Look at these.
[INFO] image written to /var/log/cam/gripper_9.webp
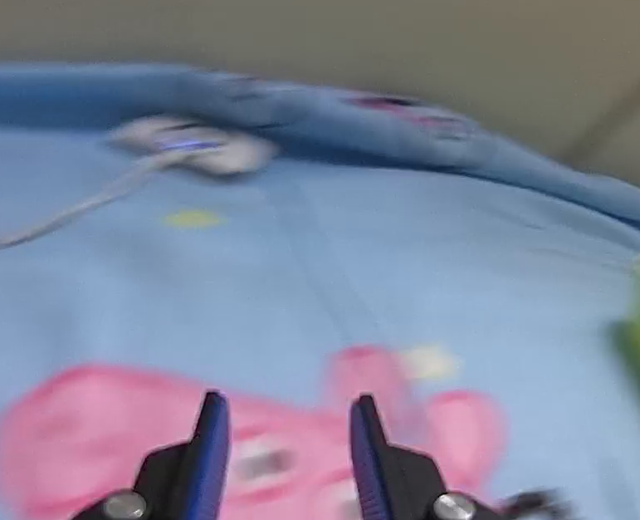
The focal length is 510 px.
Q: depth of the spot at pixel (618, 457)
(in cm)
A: 23.2cm.
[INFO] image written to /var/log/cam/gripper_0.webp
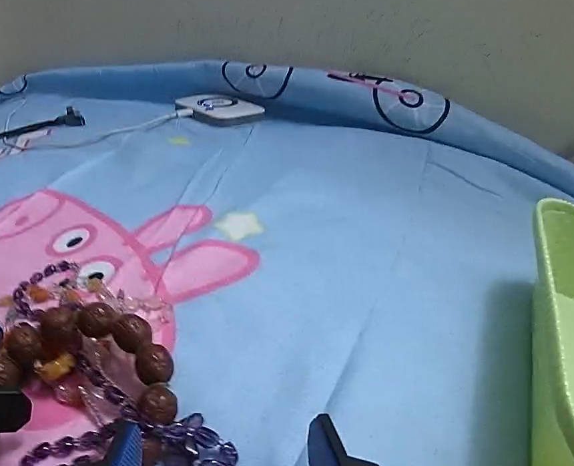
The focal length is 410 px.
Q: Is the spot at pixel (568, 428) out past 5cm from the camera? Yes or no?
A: Yes.
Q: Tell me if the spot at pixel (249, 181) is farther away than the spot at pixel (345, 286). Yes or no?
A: Yes.
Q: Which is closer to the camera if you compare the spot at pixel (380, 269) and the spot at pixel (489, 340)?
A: The spot at pixel (489, 340).
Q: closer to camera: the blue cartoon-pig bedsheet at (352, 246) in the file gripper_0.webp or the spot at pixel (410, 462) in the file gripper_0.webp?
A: The spot at pixel (410, 462) in the file gripper_0.webp.
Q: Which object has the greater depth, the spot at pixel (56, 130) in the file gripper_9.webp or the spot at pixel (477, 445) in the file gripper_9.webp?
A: The spot at pixel (56, 130) in the file gripper_9.webp.
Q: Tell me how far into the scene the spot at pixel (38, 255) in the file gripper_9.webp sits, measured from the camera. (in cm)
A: 23.8cm.
